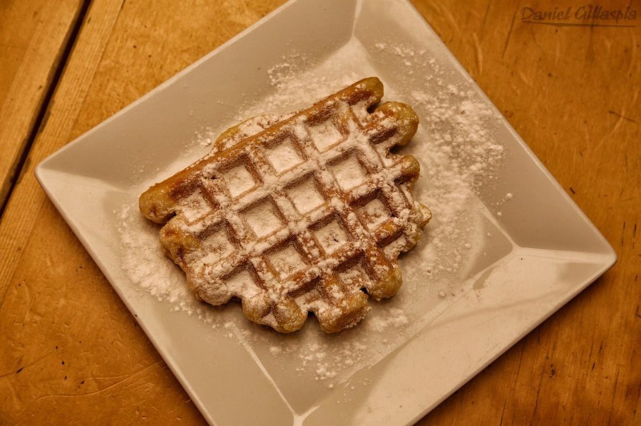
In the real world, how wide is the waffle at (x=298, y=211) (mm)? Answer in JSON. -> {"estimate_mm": 133}
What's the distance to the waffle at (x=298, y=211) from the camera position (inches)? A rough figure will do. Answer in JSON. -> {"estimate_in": 15}
